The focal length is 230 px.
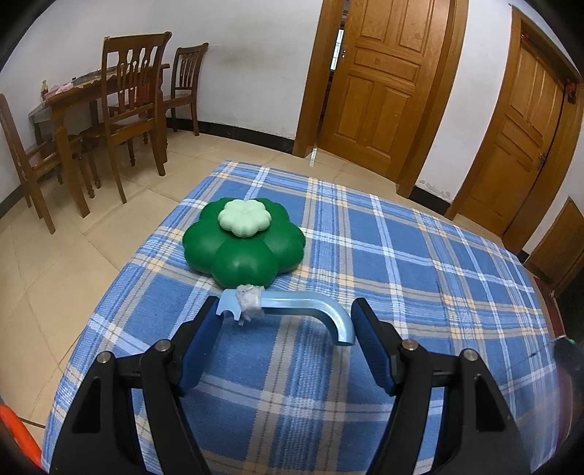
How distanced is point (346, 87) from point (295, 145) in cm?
68.6

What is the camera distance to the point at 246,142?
181.9cm

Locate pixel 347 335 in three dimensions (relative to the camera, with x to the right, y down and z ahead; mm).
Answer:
(28, 46, 100)

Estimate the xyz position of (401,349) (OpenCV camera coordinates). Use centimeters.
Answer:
(4.2, 4.0, 7.0)

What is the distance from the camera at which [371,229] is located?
0.234 metres

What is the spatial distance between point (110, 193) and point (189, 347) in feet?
5.099

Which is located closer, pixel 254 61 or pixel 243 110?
pixel 254 61

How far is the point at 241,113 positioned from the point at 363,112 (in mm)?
1023

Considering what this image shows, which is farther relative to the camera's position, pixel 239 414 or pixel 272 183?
pixel 272 183

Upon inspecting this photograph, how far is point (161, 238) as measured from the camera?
0.177 meters

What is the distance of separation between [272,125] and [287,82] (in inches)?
15.10

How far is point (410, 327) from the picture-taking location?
0.493ft

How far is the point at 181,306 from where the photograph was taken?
0.451 feet

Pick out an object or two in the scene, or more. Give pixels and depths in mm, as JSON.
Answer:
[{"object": "green flower box", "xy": [242, 242], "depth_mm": 153}, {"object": "blue bent bar", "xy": [303, 304], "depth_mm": 107}]

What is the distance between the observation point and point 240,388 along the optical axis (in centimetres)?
10.7

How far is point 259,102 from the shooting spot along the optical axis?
154.3 cm

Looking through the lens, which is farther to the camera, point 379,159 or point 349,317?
point 379,159

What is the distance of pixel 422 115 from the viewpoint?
125.3cm
